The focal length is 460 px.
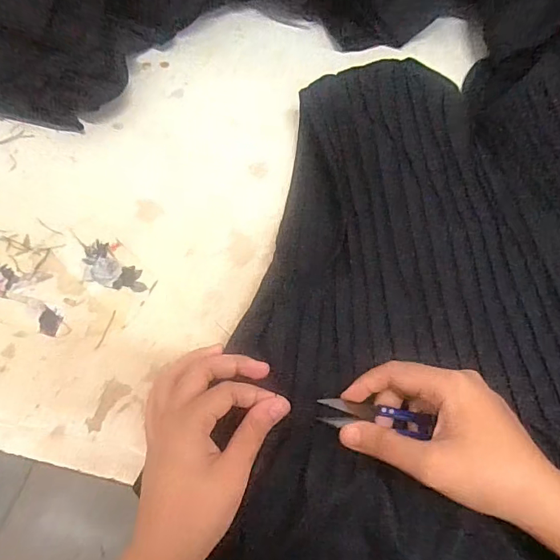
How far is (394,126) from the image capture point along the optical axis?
0.397m

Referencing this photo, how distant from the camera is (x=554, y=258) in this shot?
352 mm

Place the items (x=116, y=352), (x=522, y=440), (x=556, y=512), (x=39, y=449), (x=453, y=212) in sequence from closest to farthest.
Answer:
(x=556, y=512)
(x=522, y=440)
(x=39, y=449)
(x=116, y=352)
(x=453, y=212)

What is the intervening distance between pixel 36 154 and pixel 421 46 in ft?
1.350

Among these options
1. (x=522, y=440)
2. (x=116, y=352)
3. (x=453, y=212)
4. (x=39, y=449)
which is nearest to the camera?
(x=522, y=440)

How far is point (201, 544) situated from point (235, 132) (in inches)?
13.94

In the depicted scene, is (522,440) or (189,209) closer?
(522,440)

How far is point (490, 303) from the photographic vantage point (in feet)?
1.120

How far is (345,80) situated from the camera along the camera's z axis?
1.344ft

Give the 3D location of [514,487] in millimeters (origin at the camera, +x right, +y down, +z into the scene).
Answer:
(120, 107, 228)

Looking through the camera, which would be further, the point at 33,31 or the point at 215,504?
the point at 33,31

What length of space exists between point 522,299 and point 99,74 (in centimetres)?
41.9

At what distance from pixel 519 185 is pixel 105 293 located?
0.348 metres

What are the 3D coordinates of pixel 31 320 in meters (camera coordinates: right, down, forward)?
(-0.182, 0.030, 0.340)

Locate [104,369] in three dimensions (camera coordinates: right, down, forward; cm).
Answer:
(-12.3, 6.3, 32.3)

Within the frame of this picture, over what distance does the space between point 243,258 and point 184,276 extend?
0.050m

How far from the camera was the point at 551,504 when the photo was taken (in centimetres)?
22.4

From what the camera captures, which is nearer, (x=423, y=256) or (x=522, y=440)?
(x=522, y=440)

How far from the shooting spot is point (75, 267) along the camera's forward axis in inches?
14.28

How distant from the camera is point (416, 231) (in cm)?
36.7

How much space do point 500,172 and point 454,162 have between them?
0.132ft

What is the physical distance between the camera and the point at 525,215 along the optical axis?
0.367 metres

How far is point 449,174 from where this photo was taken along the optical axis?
383 millimetres
